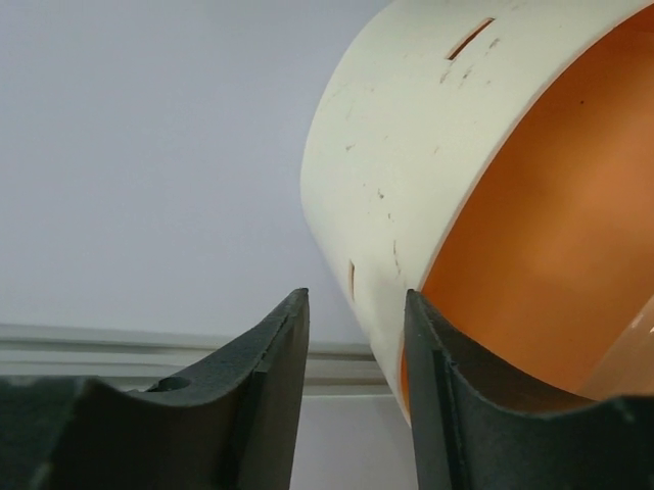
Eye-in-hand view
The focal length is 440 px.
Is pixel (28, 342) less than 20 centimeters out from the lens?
no
